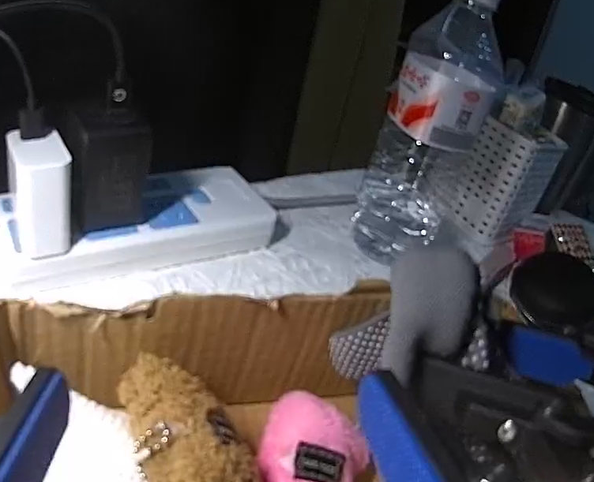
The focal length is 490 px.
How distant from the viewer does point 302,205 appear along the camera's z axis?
0.403 meters

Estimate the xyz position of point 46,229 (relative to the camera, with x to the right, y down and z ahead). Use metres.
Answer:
(-0.130, -0.007, 0.227)

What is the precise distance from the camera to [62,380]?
0.332 feet

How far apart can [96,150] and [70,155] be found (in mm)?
18

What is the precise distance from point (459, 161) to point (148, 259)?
8.75 inches

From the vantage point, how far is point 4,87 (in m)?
0.552

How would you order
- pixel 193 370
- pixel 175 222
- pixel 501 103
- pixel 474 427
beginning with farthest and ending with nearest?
1. pixel 501 103
2. pixel 175 222
3. pixel 193 370
4. pixel 474 427

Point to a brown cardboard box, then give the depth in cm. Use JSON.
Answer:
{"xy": [182, 320], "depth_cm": 18.2}

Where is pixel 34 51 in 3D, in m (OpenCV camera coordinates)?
(-0.356, -0.272, 0.567)

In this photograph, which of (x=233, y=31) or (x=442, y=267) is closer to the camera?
(x=442, y=267)

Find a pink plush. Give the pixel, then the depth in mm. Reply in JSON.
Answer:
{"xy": [308, 474], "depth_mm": 172}

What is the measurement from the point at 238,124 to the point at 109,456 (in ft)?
2.943

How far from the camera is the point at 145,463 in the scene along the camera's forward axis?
0.452 ft

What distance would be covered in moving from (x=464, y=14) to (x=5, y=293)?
332 mm

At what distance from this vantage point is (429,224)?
0.368 meters

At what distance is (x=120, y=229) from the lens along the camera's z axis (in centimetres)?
27.0

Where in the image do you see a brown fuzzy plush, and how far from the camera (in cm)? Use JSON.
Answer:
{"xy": [193, 466], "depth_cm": 13.7}

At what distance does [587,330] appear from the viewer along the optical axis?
162mm

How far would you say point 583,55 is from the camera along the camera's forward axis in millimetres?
1689

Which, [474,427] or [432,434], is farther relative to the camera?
[474,427]
